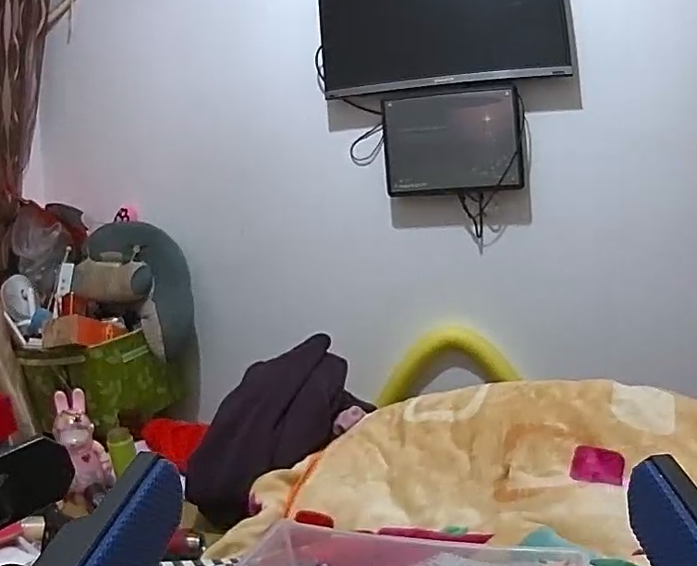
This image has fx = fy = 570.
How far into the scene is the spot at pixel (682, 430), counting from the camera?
0.79 m.

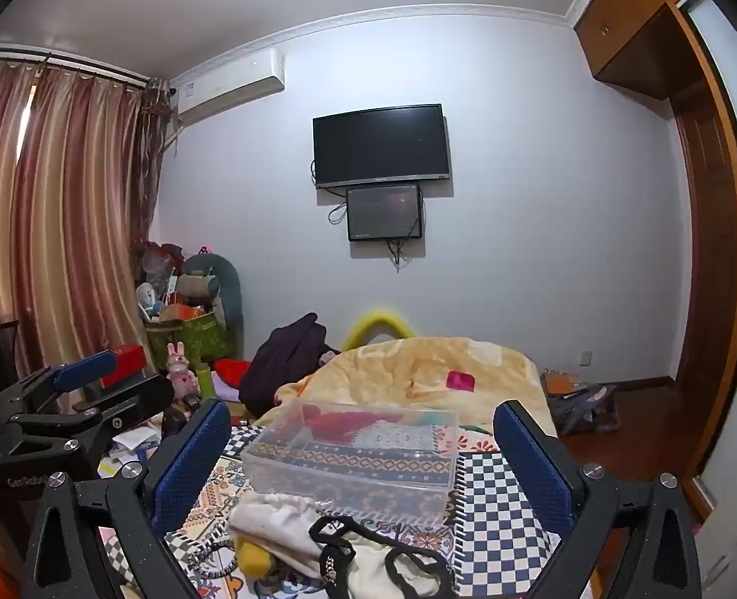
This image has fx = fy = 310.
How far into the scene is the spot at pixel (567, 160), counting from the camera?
1.40 m.

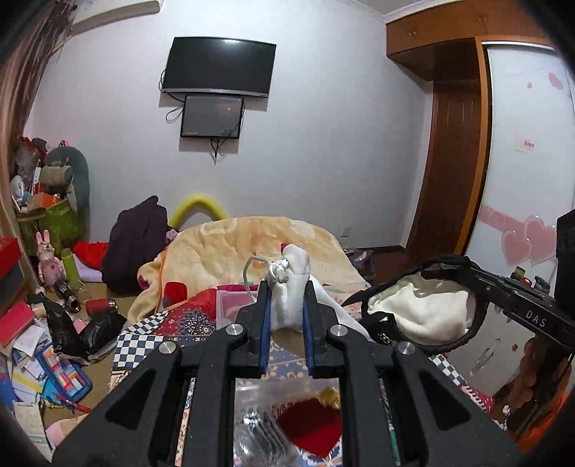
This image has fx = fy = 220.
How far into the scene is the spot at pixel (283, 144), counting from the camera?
1.51 m.

